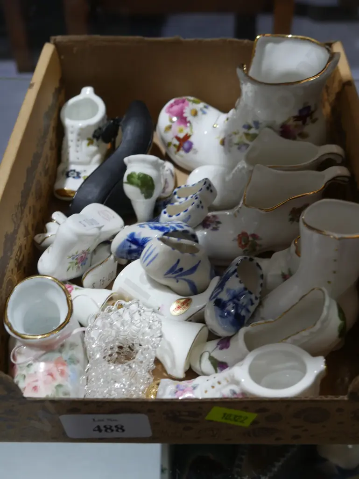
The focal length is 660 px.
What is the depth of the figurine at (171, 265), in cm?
47.0
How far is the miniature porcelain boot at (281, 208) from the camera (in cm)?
53.3
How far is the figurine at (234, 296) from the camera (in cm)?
46.9
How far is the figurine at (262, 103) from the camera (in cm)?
60.4
